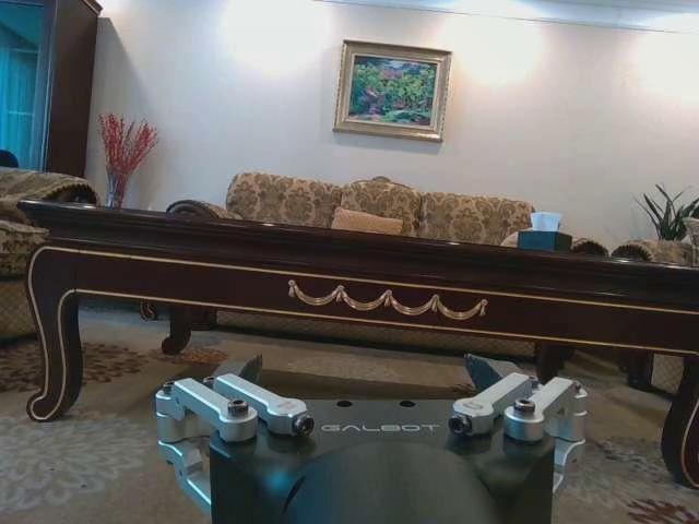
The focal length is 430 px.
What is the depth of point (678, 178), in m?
3.046
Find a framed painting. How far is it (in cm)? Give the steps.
Position in the image: (394, 86)
Opposite edges: (339, 85), (446, 96)
Span in pixels = √((446 − 339)² + (96 − 85)²) = 108 px
True span ≈ 77.4 cm
Depth = focal length × true span ÷ span in pixels = 430 × 77.4 ÷ 108 = 308.2 cm
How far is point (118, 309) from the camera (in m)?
2.507
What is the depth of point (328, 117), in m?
3.107
